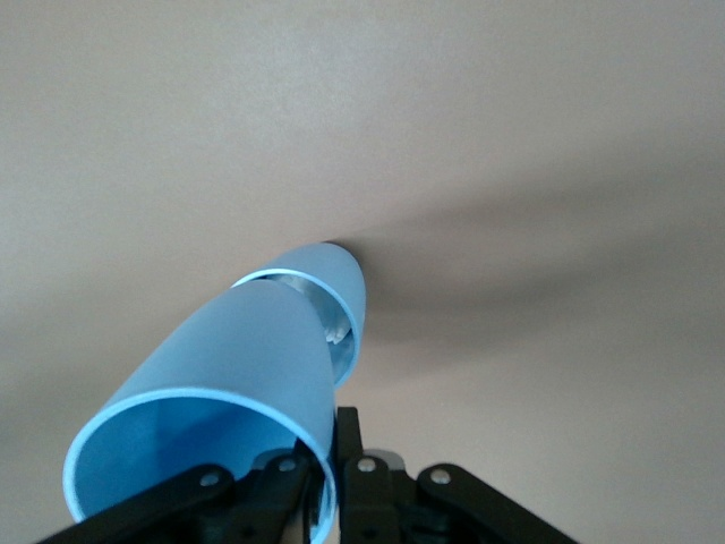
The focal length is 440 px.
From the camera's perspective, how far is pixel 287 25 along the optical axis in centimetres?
28.1

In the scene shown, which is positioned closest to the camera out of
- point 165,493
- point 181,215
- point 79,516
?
point 165,493

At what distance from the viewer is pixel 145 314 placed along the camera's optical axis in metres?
0.363

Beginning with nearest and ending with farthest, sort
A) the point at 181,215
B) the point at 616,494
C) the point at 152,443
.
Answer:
the point at 152,443
the point at 181,215
the point at 616,494

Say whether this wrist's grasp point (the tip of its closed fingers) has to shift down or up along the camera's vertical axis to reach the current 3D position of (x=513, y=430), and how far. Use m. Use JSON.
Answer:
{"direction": "down", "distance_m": 0.066}

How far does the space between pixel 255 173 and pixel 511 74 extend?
0.183 m

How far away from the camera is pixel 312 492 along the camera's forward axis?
0.416ft

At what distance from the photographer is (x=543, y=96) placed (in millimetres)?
274

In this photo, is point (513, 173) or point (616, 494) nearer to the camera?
point (513, 173)

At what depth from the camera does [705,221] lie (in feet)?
0.930

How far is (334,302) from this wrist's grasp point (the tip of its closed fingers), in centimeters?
9.0

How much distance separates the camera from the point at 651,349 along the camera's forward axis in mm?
315

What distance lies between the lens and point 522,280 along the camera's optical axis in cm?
31.2

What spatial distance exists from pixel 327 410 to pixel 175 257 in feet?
0.827

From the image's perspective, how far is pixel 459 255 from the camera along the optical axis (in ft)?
1.025

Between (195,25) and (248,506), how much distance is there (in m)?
0.303

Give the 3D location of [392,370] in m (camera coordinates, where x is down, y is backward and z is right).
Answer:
(0.076, -0.348, 0.022)

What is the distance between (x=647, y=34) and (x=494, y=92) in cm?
9.1

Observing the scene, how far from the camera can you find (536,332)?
0.322m

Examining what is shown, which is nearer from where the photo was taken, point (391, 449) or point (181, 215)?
point (181, 215)

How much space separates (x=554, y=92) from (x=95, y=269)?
1.202 feet

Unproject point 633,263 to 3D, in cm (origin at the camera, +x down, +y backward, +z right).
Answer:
(-0.7, -29.8, 18.4)

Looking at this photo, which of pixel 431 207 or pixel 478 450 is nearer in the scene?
pixel 431 207

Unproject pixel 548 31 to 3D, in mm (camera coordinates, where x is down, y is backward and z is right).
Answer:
(-147, -263, 111)

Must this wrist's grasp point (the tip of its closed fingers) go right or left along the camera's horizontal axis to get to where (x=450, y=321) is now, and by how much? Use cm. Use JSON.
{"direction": "right", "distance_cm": 7.4}

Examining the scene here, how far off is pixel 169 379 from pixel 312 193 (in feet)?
0.707

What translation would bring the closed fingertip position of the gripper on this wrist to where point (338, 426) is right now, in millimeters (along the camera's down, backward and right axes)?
(-10, 21, 2)
